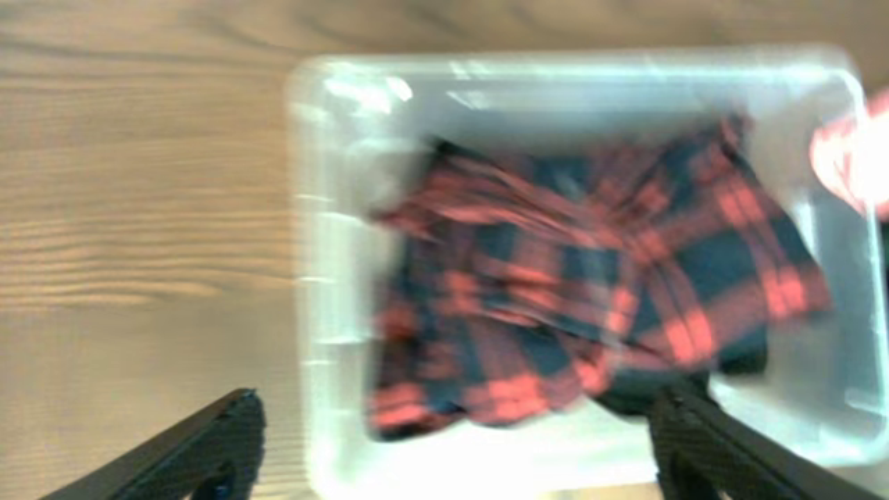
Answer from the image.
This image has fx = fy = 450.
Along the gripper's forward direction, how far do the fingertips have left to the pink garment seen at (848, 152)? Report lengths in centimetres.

24.4

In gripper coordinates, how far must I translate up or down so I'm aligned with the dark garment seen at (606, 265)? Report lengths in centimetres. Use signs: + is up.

-7.2

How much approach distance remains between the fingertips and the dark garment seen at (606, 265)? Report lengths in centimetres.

20.1

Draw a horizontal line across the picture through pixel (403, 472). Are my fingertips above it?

yes

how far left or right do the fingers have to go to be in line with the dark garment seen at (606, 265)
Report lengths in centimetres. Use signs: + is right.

+10.8

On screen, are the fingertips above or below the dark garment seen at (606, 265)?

below

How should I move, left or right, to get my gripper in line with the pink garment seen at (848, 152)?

right

